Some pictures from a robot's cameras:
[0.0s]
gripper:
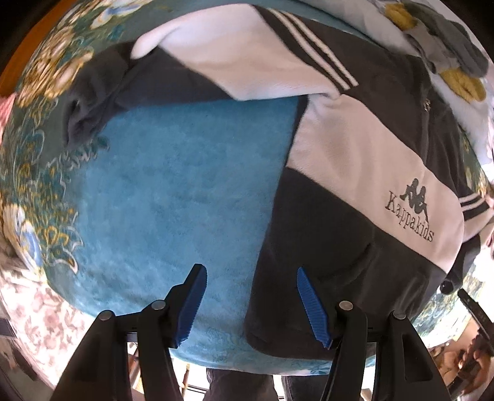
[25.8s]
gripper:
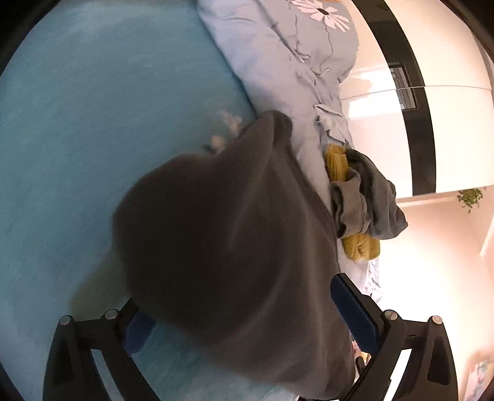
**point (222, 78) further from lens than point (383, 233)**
nope

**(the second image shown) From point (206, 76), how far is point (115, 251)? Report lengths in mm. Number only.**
179

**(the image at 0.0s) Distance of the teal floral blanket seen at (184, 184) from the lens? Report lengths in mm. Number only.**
178

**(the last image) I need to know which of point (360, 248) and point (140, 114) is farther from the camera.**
point (360, 248)

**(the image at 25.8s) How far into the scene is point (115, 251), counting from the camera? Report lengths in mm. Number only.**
93

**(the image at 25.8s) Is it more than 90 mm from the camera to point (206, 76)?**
yep

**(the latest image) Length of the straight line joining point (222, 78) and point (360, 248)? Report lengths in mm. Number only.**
439

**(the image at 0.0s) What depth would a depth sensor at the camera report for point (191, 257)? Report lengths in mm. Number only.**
183

